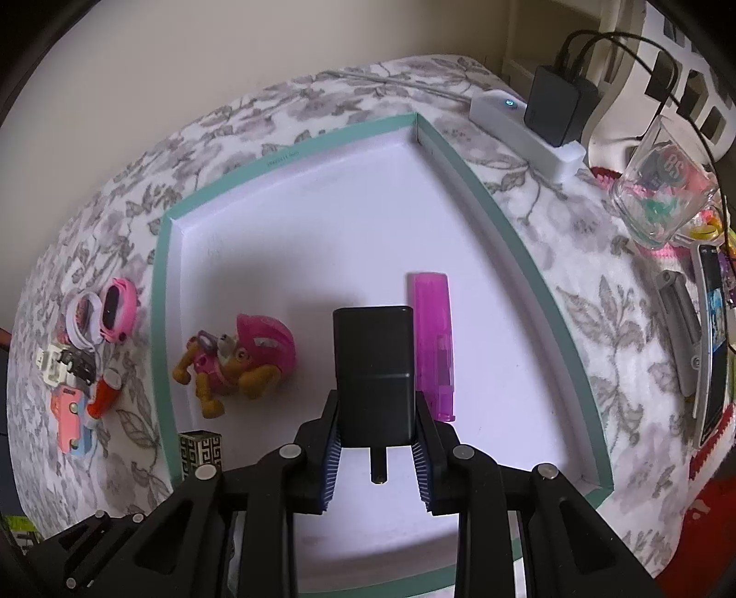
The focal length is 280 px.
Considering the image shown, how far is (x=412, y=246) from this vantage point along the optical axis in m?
0.172

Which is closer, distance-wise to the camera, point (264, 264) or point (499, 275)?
point (499, 275)

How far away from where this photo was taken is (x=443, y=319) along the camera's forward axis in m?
0.145

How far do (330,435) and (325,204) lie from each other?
0.527 ft

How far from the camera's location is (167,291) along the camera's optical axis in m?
0.169

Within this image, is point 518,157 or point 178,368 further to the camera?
point 518,157

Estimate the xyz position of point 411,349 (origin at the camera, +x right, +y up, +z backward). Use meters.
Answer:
(0.013, -0.009, -0.098)

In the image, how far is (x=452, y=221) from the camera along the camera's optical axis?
0.176 meters

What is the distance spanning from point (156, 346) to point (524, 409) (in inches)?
8.92

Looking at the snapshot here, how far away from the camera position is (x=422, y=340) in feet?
0.474

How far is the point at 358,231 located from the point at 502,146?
16.4cm

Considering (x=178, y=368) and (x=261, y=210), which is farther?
(x=261, y=210)

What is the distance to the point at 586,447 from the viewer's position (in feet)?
0.370

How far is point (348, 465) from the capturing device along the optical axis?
0.137m

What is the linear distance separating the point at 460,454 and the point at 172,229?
25.6cm

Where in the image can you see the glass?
(663, 193)

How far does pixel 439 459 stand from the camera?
77mm

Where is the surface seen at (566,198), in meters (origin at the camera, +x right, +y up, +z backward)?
(0.160, 0.105, -0.178)
